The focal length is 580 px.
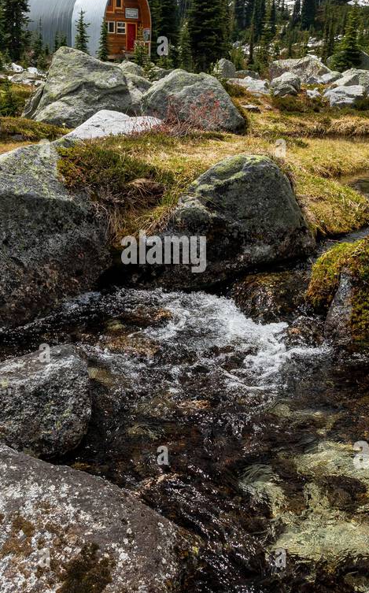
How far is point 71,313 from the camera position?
9607 mm

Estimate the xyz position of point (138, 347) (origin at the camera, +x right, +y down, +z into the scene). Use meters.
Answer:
(-0.68, 0.75, 8.53)

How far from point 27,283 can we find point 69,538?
220 inches

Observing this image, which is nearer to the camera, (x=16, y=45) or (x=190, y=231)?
(x=190, y=231)

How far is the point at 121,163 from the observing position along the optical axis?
11975 mm

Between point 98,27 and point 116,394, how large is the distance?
70158 millimetres

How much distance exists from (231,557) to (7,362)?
3346 mm

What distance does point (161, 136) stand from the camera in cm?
1788

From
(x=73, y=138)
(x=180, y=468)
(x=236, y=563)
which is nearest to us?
(x=236, y=563)

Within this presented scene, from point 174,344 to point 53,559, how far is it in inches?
183

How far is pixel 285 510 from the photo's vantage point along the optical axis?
5.44 meters

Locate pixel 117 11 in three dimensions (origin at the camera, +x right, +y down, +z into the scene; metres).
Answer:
(-8.10, -34.40, 69.13)

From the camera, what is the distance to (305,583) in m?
4.64

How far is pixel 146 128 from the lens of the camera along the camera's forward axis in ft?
61.8

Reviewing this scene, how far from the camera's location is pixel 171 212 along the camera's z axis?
10921 millimetres

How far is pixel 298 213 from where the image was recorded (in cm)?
1184

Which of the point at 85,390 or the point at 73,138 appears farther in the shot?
the point at 73,138

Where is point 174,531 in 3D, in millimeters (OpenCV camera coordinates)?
(-89, 1957, 4849)

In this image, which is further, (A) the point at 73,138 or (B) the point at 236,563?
(A) the point at 73,138

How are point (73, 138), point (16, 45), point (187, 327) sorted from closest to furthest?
point (187, 327) → point (73, 138) → point (16, 45)

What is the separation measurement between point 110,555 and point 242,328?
5.38 metres

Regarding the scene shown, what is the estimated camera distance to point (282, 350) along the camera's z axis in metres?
8.62

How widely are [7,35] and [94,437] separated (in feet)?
208
